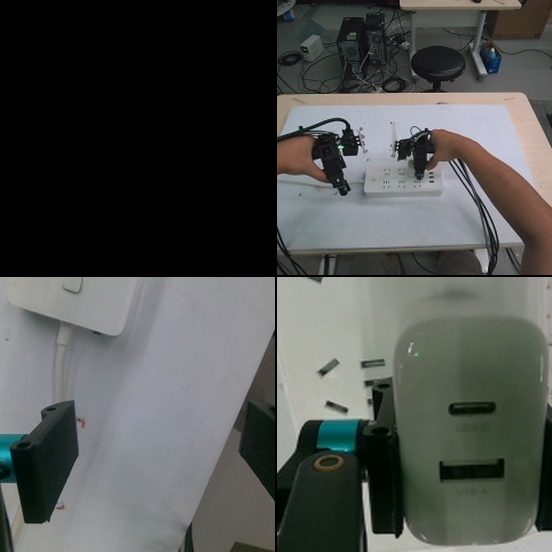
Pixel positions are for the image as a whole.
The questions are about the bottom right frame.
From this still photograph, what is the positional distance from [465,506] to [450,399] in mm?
26

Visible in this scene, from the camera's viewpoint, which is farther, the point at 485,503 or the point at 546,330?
the point at 546,330

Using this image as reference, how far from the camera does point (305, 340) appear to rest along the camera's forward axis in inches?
4.37

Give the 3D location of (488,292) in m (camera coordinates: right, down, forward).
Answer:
(0.022, -0.037, 0.106)

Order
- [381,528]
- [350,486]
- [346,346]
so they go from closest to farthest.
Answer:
[350,486]
[381,528]
[346,346]

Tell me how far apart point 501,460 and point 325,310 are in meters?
0.068

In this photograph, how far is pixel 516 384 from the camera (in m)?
0.073

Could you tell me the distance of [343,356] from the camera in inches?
4.45

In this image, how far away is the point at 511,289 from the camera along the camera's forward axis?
10.5 centimetres

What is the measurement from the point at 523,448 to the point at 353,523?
4.0cm

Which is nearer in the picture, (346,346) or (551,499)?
(551,499)

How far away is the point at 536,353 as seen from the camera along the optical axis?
0.234 ft

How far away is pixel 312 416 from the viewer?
0.394 feet

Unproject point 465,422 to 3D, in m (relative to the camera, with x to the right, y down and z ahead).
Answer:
(0.011, 0.002, 0.076)

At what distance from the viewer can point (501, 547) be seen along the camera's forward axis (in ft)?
0.585

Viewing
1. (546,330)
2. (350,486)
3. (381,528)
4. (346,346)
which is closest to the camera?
(350,486)

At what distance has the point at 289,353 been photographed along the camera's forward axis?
113mm

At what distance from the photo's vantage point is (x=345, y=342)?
0.111 m

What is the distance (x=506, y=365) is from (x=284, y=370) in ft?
0.243

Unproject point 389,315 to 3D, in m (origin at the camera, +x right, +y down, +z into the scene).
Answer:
(-0.007, -0.030, 0.108)

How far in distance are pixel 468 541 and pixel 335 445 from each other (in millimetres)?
39

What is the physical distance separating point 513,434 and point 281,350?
76mm
